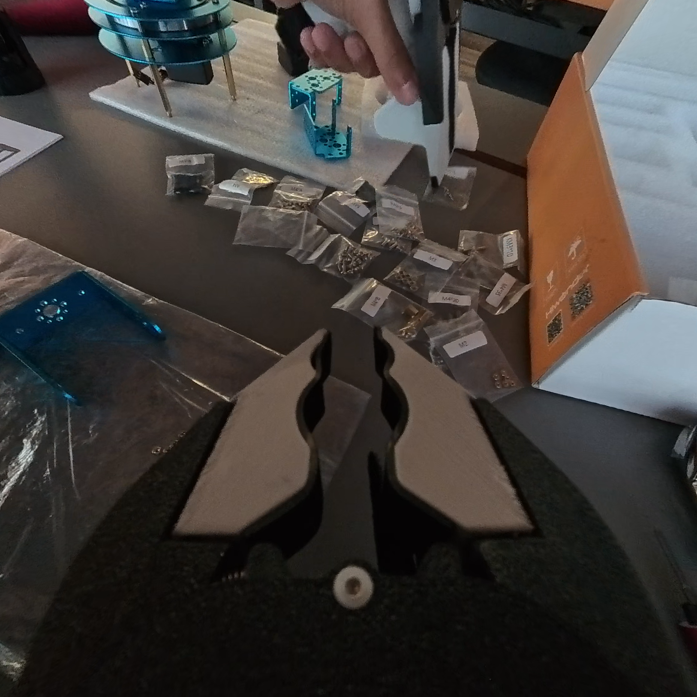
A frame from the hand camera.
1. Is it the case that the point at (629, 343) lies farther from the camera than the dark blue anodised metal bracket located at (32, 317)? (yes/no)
No.
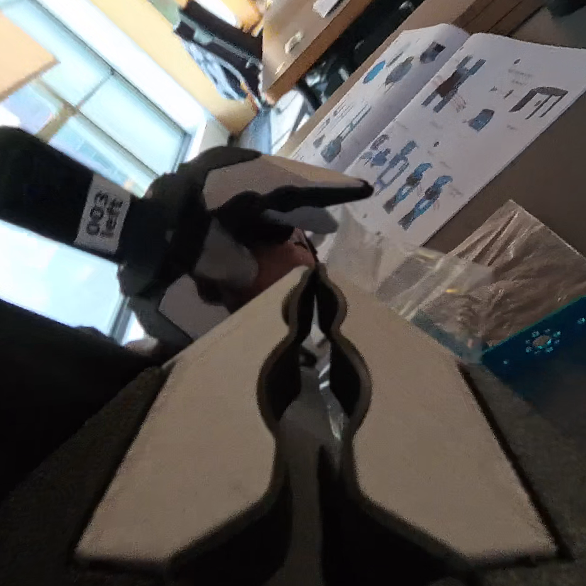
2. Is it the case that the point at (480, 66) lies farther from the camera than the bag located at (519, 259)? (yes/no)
Yes.
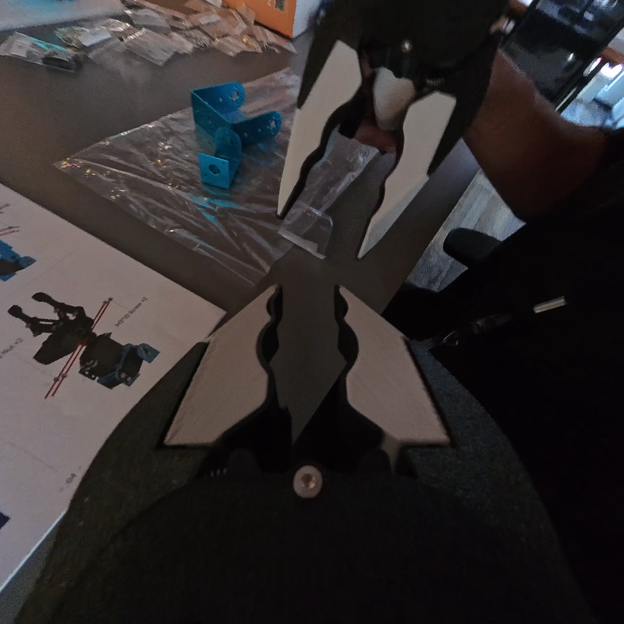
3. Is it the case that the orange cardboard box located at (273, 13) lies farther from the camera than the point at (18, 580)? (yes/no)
Yes.
